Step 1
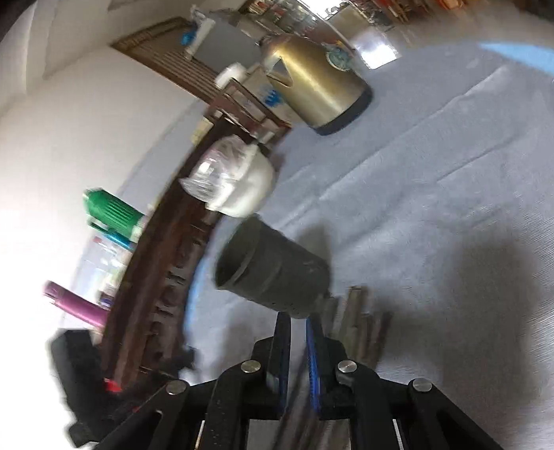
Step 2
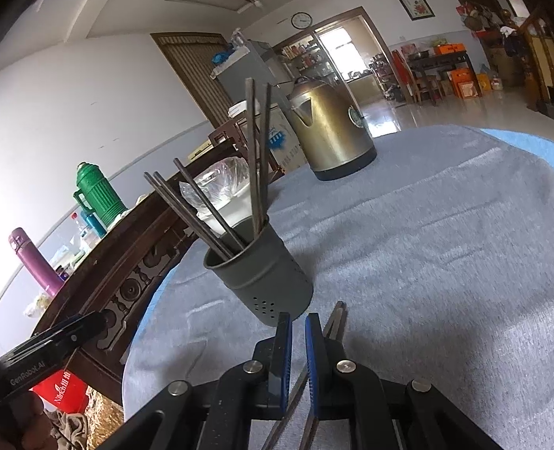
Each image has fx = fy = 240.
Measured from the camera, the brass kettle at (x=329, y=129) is 18.1 in away.
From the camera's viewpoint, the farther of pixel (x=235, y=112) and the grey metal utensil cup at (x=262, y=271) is pixel (x=235, y=112).
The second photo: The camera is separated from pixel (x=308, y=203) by 18.9 in.
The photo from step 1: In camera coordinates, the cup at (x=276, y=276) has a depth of 8.5 in.
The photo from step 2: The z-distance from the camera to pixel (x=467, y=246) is 7.5 in.
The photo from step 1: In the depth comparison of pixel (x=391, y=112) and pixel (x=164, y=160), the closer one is pixel (x=391, y=112).
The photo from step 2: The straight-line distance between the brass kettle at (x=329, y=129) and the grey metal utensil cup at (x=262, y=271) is 14.0 in.
